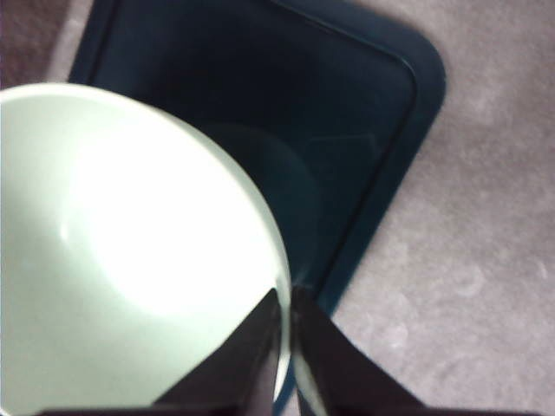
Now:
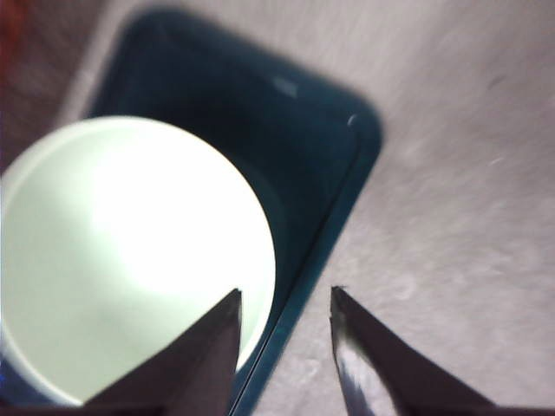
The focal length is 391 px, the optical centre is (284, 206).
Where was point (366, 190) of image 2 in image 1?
[420, 156]
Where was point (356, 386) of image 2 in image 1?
on the gripper
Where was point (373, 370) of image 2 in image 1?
on the gripper
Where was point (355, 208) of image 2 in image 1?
[406, 180]
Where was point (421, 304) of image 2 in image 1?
[491, 302]
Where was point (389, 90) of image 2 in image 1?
[456, 20]
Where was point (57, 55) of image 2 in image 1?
[42, 2]
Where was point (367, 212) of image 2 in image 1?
[421, 186]
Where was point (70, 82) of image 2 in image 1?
[58, 33]
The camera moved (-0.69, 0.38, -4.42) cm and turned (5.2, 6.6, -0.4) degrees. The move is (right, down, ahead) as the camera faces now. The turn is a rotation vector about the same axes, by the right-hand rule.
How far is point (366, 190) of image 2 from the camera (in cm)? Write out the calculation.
Same point in image 1: (420, 156)
Lens distortion: small
Corrected for the turn = (420, 156) rotated by (-5.2, -6.6, 0.4) degrees = (371, 194)
Shift in x = 371 - 366 = 5 px, too small to triangulate
Depth ≈ 22.5 cm
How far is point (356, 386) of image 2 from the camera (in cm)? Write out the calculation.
Same point in image 1: it moves with the camera, so can't triangulate
Depth ≈ 9.3 cm
